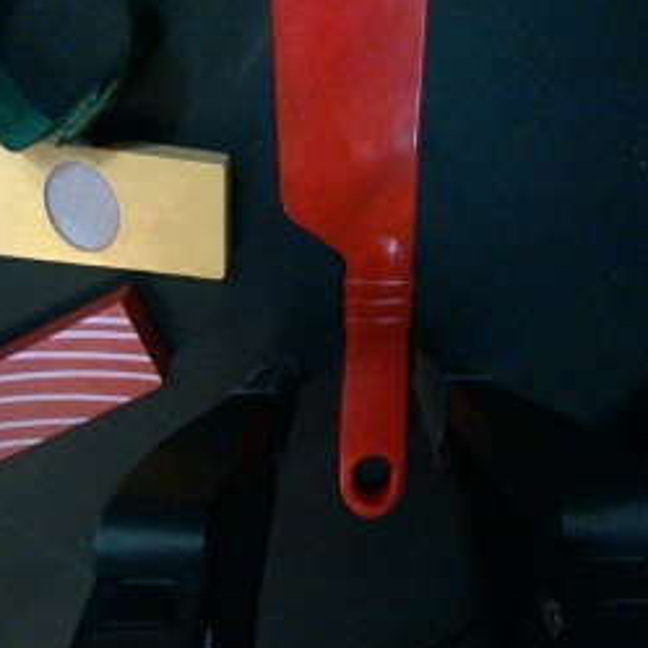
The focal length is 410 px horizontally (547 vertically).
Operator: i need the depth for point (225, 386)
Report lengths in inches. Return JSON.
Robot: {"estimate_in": 5.3}
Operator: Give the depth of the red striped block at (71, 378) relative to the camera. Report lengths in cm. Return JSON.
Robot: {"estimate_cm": 11.9}
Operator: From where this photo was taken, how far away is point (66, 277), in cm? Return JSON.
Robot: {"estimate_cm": 11.8}
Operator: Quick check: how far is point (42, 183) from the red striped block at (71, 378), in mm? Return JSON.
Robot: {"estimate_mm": 42}
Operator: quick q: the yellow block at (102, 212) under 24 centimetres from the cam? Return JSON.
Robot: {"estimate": true}
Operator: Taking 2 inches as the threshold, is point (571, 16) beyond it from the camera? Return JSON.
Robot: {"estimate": true}
